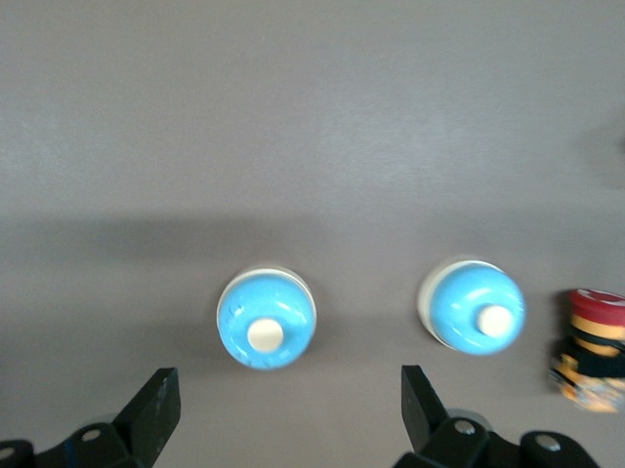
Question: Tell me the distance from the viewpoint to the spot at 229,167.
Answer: Maybe 9.4 inches.

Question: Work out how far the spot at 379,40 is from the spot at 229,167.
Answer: Looks like 4.9 inches.

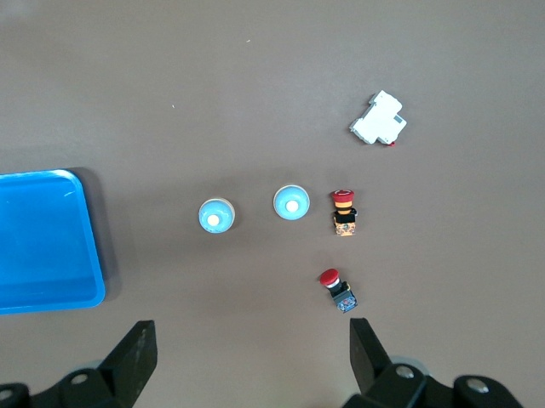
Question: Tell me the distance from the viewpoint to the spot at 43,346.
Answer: Maybe 26.7 inches.

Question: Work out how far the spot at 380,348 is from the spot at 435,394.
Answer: Looks like 0.9 inches.

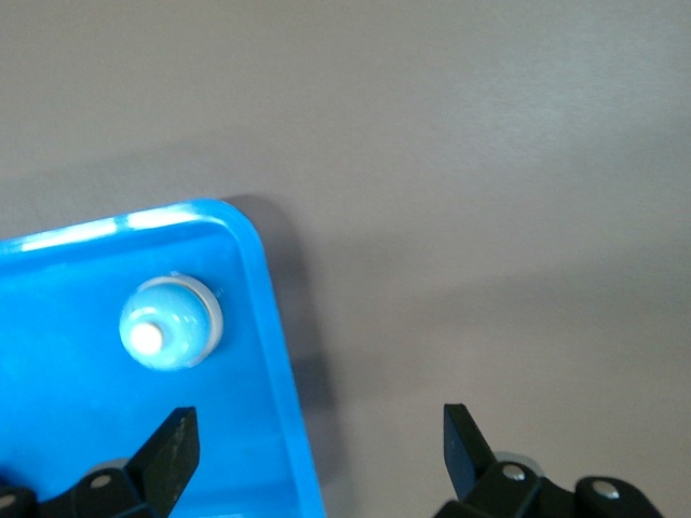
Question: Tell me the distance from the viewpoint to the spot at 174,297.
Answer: Maybe 10.4 inches.

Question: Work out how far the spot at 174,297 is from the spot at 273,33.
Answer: Looks like 7.0 inches.

